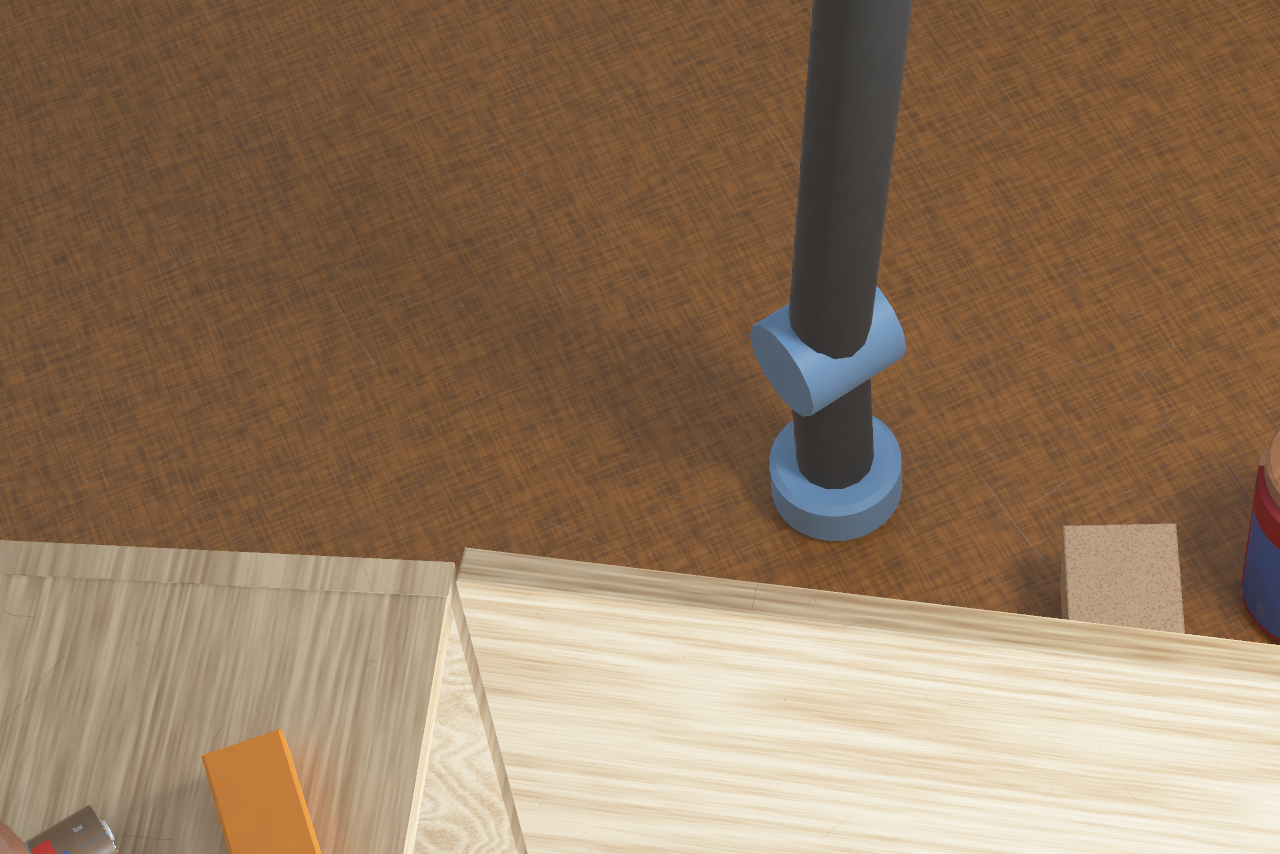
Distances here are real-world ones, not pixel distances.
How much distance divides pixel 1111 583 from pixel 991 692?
26.04 inches

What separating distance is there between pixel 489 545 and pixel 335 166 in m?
0.319

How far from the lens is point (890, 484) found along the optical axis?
1767 millimetres

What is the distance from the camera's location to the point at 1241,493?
178.1 centimetres

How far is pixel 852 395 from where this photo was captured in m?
1.693

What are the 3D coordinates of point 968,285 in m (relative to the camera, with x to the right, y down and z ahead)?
(0.205, -0.088, 1.884)

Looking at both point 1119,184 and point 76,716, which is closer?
point 76,716

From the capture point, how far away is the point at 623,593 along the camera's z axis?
1030mm

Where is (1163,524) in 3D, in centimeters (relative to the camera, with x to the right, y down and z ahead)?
(29.4, 5.5, 169.7)

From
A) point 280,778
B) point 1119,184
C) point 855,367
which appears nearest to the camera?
point 280,778

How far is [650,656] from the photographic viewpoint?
105.7 centimetres

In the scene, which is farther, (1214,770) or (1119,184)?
(1119,184)

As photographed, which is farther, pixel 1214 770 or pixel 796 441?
pixel 796 441

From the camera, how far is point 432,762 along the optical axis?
1.140m

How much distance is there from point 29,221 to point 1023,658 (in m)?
1.125

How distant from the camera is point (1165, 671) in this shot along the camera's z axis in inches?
39.30

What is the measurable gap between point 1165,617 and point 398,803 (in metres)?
0.765

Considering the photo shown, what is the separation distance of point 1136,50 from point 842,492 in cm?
41.2

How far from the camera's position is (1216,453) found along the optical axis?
1.798 meters

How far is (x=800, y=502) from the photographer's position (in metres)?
1.764

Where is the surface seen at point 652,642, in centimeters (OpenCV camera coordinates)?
(0.4, 7.5, 104.9)

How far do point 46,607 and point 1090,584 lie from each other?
2.556ft

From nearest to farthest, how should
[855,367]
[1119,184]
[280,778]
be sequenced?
[280,778], [855,367], [1119,184]
